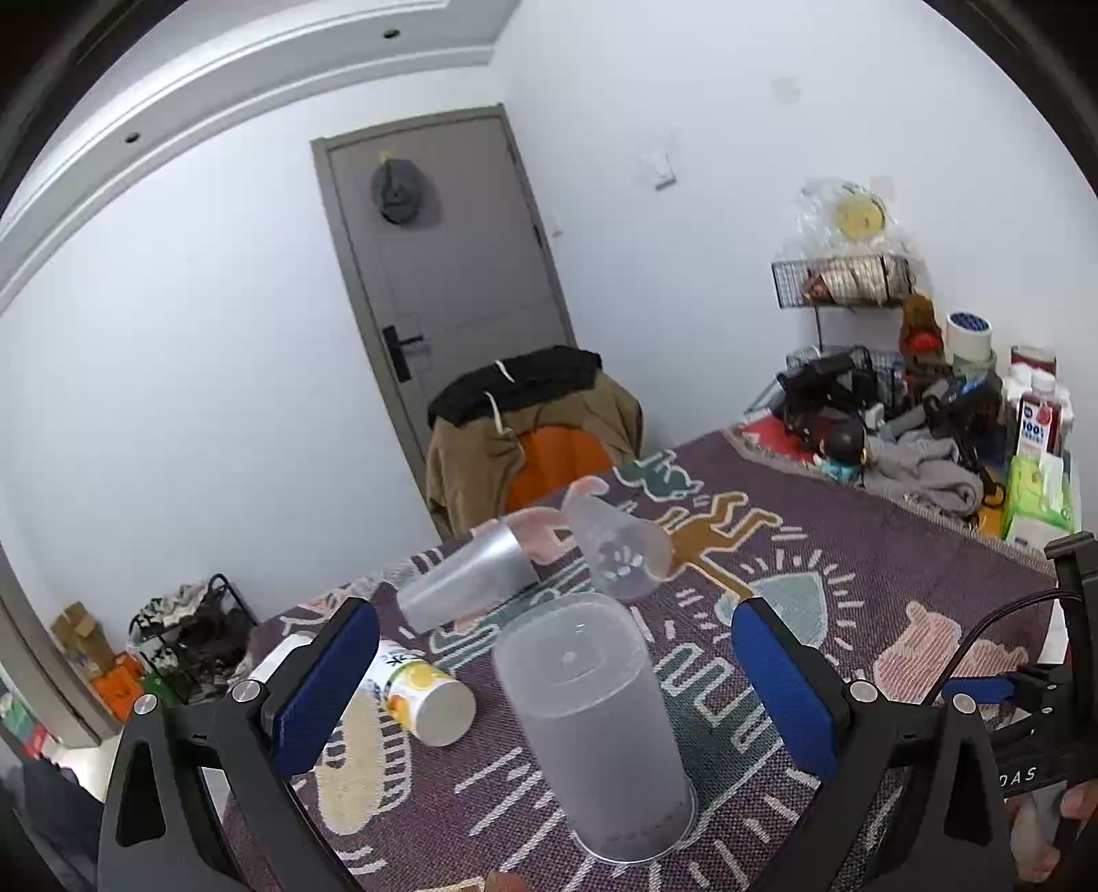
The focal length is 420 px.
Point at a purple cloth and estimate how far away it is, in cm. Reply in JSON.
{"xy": [857, 569], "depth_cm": 33.1}
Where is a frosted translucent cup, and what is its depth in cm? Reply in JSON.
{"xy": [593, 727], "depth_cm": 12.4}
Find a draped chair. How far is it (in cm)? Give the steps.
Location: (528, 426)
Opposite edges: (426, 470), (621, 385)
Size in pixels = √((621 - 426)² + (470 - 385)²) = 213 px
True size ≈ 57.2 cm
Distance from the camera = focal length × true size / size in pixels = 420 × 57.2 / 213 = 112.8 cm
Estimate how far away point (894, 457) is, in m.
0.409
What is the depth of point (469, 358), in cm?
170.7
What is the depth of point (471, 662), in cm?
38.5
